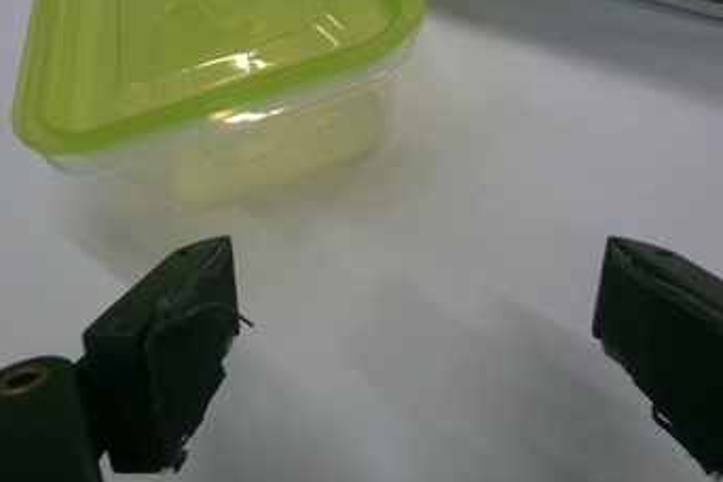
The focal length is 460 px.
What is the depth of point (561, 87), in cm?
16.1
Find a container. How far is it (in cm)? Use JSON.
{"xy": [263, 91], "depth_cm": 10.8}
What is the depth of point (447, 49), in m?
0.18
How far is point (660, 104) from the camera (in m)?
0.15
